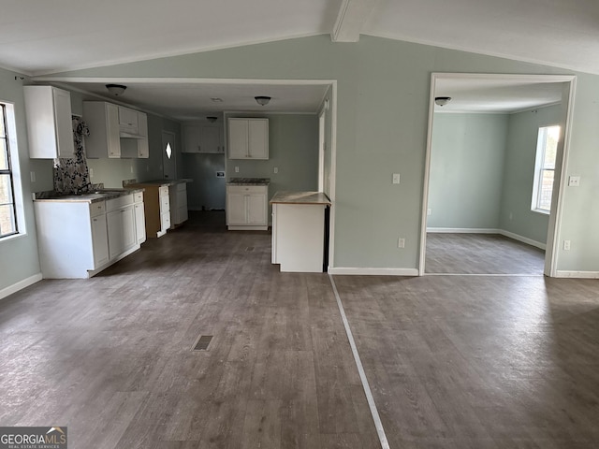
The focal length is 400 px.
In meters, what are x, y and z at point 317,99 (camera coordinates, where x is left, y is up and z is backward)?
(-0.28, 1.90, -6.11)

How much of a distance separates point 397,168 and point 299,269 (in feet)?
5.45

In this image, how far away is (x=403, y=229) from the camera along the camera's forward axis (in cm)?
472

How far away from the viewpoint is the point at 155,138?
823 centimetres

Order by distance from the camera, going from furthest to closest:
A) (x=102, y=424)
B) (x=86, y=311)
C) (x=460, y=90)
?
(x=460, y=90) > (x=86, y=311) > (x=102, y=424)

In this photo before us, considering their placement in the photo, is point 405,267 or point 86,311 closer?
point 86,311

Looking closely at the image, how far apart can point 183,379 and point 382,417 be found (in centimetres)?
120

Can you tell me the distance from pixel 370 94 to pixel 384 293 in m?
2.19

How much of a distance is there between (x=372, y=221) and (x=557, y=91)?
295 centimetres

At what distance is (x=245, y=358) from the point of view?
2.75 meters

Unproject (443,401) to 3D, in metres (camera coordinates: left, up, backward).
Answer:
(-0.82, -1.01, -2.28)

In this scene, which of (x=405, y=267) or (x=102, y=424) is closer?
(x=102, y=424)

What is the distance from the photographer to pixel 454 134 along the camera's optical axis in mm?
7523

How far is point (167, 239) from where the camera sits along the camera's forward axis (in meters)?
6.81

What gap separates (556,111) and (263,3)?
5175 millimetres

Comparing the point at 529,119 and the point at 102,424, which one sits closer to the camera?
the point at 102,424

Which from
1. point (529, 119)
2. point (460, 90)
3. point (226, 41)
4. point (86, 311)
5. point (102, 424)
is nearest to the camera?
point (102, 424)

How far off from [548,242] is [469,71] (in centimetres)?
226

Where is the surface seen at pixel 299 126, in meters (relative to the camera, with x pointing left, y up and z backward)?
(0.01, 1.92, -7.91)

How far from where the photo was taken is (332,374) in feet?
8.39

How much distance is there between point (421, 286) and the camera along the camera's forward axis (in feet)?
14.4

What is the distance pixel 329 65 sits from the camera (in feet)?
14.6

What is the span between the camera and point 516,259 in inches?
224
